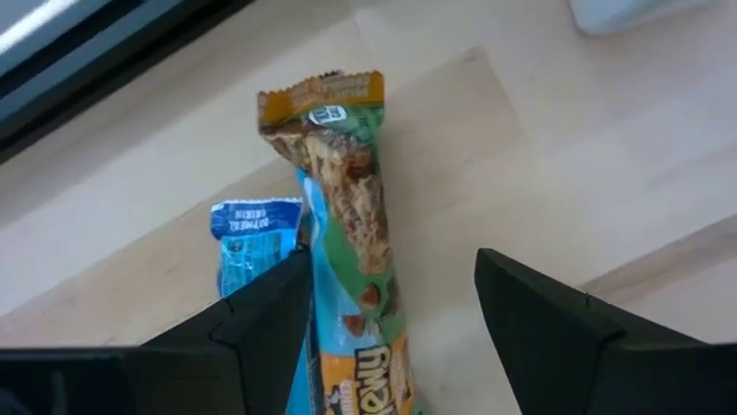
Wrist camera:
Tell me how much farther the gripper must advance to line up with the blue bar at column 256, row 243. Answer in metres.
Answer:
approximately 0.013 m
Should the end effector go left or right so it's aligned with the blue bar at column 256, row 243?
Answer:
left
